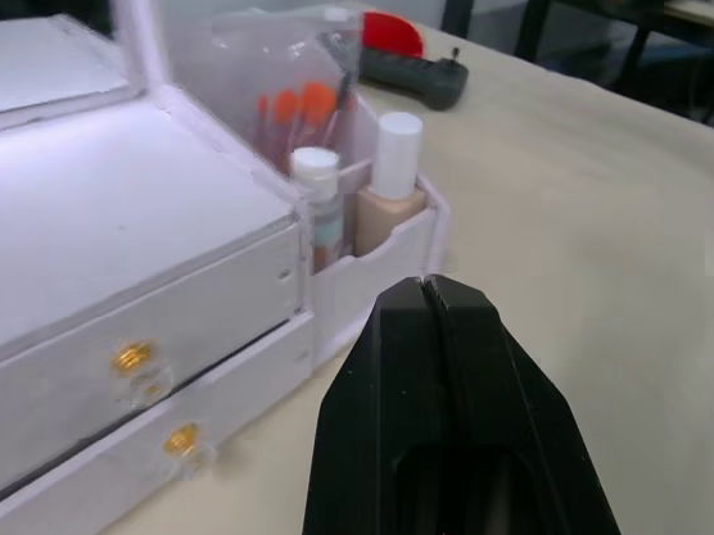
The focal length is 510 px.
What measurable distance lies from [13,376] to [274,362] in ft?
0.365

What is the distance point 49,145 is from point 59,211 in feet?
0.177

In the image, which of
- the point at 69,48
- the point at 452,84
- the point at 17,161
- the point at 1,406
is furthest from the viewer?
the point at 452,84

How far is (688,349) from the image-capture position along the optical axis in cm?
31.3

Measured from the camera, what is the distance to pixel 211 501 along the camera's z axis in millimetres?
229

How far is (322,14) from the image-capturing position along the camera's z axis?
0.293 meters

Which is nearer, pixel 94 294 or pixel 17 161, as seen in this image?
pixel 94 294

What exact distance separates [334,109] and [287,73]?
35 millimetres

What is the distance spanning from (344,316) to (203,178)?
4.39 inches

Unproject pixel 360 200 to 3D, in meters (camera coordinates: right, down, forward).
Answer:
(0.002, -0.039, 0.293)

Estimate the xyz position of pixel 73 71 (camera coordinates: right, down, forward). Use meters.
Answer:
(-0.144, -0.100, 0.256)

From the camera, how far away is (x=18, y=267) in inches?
6.43

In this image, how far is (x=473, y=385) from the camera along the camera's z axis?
0.064m

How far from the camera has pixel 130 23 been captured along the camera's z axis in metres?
0.241

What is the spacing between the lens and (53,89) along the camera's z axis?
0.795ft

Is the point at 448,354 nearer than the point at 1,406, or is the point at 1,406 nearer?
the point at 448,354

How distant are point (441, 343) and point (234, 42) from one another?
262mm

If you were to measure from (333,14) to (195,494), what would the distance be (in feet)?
0.875

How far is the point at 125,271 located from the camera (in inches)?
6.56

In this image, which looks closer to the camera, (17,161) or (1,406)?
(1,406)

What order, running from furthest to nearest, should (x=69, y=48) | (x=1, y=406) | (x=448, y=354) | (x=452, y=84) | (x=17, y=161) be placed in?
1. (x=452, y=84)
2. (x=69, y=48)
3. (x=17, y=161)
4. (x=1, y=406)
5. (x=448, y=354)

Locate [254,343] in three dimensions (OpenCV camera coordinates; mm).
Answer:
(-46, 34, 231)

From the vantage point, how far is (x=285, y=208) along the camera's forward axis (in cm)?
20.6
